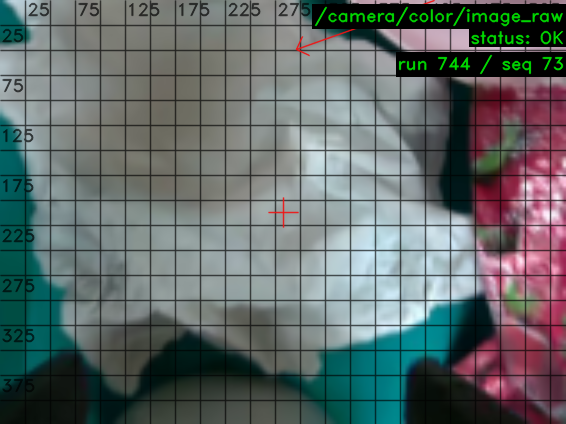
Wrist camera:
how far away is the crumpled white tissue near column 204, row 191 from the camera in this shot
12.2 cm

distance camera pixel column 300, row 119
11.9 cm

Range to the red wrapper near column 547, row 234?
12.1 cm

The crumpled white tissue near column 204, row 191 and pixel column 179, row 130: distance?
1.7 cm

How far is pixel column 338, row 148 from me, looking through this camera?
12.2 cm

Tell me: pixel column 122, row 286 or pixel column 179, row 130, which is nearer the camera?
Pixel column 179, row 130

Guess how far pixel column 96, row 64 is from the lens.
10.7 cm

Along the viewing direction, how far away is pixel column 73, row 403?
8.6 cm

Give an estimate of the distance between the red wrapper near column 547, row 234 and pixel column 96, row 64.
11.4 cm

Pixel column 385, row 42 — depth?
15.1 cm

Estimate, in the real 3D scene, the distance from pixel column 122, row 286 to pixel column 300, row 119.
7.8 cm

